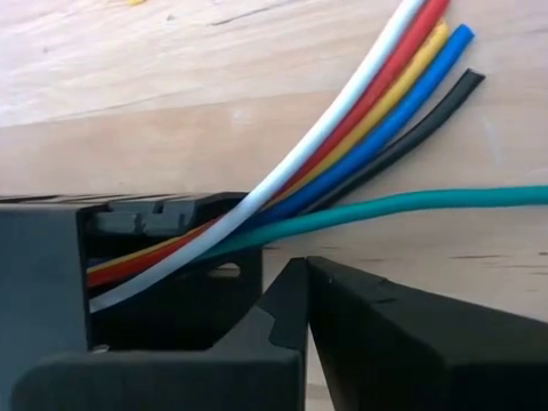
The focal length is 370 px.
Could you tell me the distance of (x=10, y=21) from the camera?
13.6cm

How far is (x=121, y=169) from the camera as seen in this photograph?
127mm

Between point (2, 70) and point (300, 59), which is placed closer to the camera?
point (300, 59)

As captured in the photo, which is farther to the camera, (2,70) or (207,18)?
(2,70)

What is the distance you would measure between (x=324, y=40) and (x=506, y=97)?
0.048 m

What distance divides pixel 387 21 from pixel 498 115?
37 millimetres

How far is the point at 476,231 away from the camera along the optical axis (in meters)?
0.096

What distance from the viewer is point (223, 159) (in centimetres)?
11.5

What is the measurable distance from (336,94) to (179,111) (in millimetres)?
50

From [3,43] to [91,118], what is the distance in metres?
0.050

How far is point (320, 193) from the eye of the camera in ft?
0.339

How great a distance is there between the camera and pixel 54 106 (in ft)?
0.438

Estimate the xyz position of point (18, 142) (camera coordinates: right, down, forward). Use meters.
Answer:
(-0.098, -0.024, 0.140)

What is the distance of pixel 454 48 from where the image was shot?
0.301 feet

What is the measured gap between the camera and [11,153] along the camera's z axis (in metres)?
0.142

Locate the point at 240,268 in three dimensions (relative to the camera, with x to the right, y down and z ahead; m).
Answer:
(-0.011, 0.020, 0.116)

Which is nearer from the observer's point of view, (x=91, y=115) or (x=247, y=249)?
(x=247, y=249)

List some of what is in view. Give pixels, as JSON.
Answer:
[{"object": "cables", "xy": [360, 109]}]
